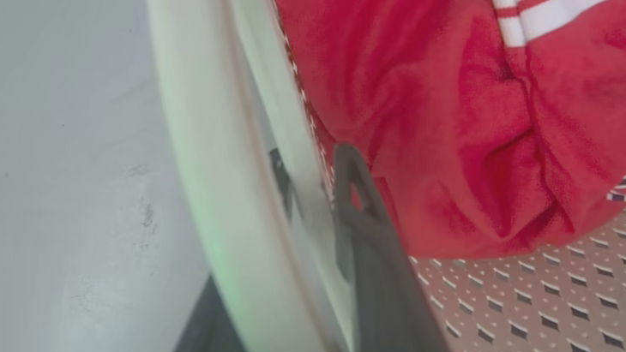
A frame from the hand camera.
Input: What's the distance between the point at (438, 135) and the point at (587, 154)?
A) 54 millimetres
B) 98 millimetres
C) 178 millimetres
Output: A) 54 millimetres
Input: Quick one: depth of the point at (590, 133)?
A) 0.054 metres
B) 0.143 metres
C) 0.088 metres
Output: B) 0.143 metres
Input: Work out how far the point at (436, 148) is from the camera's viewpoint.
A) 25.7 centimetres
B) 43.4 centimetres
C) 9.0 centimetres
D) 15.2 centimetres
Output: D) 15.2 centimetres
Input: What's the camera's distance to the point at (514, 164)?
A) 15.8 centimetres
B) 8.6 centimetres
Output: A) 15.8 centimetres
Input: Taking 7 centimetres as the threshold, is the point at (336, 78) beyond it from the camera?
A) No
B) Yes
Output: B) Yes
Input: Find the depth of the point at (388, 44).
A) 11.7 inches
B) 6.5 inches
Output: B) 6.5 inches
